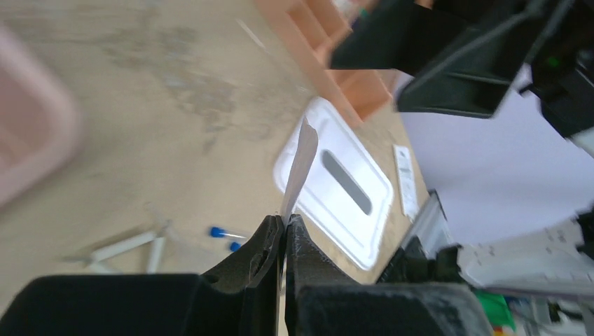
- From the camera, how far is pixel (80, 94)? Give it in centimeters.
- 29.8 centimeters.
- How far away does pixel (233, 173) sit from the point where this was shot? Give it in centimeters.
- 41.0 centimeters.
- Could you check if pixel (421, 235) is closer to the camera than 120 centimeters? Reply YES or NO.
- YES.
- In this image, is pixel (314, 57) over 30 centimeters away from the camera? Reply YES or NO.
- YES.
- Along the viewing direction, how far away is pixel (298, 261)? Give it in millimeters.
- 86 millimeters.
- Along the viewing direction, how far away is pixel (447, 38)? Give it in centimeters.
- 21.3 centimeters.
